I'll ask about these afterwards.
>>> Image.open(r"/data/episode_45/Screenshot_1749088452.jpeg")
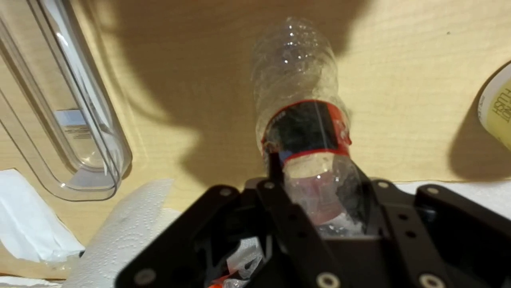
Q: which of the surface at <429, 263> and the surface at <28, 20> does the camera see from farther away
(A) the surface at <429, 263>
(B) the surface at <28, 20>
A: B
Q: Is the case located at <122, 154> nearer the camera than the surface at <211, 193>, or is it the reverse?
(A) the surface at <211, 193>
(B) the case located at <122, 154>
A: A
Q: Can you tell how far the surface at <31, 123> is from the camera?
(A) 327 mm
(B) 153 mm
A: A
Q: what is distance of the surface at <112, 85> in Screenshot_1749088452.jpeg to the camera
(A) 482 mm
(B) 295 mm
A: B
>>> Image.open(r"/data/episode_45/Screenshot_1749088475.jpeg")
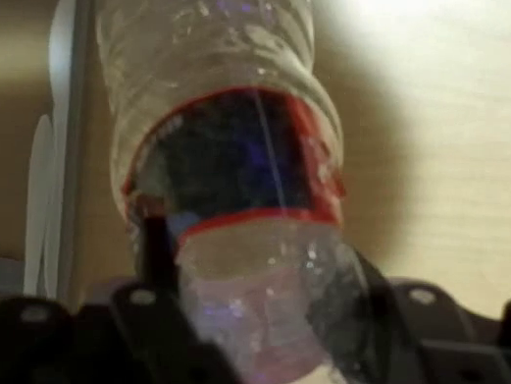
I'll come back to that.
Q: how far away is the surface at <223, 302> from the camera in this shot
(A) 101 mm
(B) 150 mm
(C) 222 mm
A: B
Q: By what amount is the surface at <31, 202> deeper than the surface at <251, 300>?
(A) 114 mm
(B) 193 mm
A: B
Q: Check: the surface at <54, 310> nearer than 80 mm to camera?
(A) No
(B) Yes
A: A
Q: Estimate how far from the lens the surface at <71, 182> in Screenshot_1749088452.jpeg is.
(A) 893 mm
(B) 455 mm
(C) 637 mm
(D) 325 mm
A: D
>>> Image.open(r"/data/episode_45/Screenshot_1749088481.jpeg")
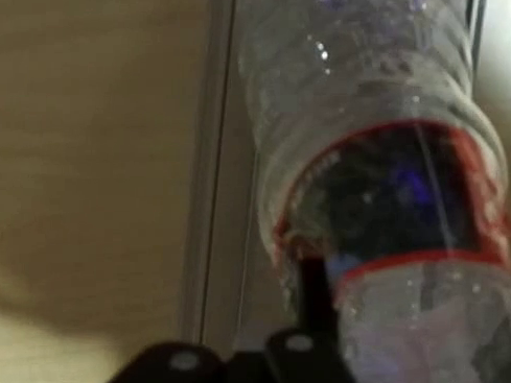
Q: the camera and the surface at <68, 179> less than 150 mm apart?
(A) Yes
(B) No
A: B
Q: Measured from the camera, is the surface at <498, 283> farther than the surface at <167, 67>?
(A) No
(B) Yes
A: A
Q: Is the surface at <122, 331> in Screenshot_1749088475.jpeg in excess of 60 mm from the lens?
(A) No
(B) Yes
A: B
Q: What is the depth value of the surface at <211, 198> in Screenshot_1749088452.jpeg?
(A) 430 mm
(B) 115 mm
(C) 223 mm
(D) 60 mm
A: B
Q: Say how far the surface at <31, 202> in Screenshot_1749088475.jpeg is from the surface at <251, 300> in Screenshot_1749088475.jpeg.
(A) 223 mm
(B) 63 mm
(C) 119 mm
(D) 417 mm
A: A
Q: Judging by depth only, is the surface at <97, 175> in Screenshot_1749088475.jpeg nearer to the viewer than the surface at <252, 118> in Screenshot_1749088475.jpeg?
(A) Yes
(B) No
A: B
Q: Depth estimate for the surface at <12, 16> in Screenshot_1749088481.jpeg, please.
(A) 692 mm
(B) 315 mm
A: B
